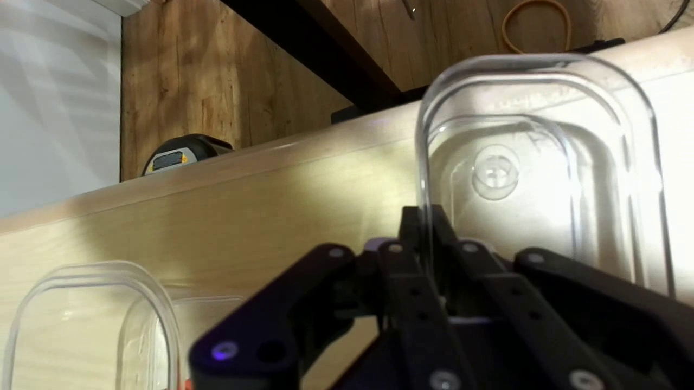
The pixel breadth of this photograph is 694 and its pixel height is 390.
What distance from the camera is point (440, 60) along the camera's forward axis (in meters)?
1.042

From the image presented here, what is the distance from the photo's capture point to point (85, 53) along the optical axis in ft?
4.841

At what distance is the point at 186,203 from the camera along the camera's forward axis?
11.52 inches

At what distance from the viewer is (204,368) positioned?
8.0 cm

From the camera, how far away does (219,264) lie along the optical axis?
27.2 cm

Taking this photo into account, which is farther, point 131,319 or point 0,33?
point 0,33

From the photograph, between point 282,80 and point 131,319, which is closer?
point 131,319

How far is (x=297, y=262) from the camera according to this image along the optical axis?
0.396 ft

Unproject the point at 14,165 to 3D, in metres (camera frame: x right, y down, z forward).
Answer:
(-1.004, -0.091, 1.195)

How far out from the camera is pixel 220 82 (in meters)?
1.367

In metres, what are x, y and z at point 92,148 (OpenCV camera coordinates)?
(-0.921, -0.169, 1.426)

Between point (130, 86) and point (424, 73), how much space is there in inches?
46.78

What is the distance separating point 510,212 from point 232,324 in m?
0.151

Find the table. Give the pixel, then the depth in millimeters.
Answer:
(303,184), 251 millimeters

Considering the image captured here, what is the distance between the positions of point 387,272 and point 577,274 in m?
0.054

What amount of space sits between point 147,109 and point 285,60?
2.053 feet

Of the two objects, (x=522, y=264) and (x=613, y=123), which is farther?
(x=613, y=123)

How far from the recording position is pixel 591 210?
18.4 cm
